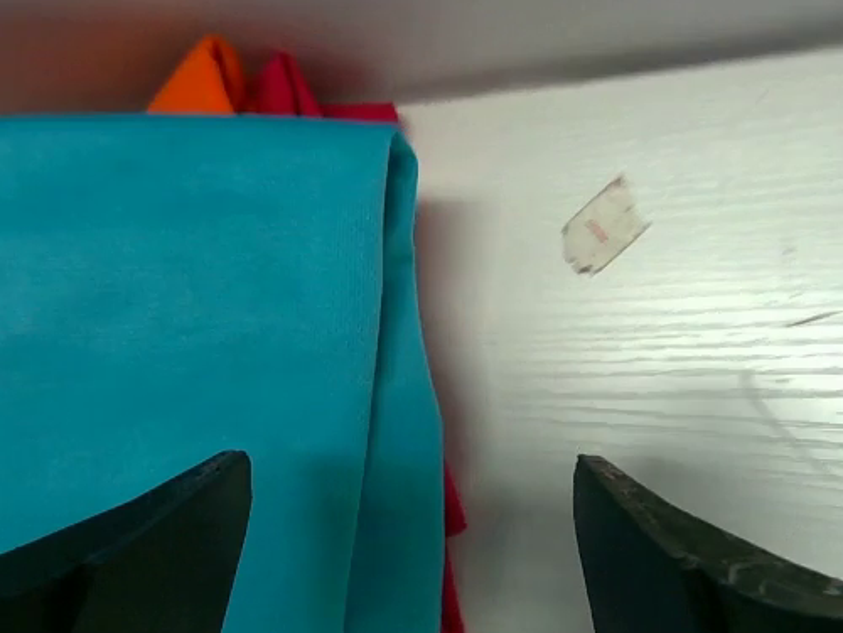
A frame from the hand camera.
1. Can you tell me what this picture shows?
A robot gripper's two dark fingers reach over folded, brightly coloured cloth lying on a worn, pale surface with a small scrap stuck to it.
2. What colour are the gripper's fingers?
They are black.
3. 2 inches forward along the gripper axis — would that still leave it short of the small white paper scrap at (602,227)? Reply YES or NO.
YES
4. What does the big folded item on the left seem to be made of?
It seems to be made of fabric.
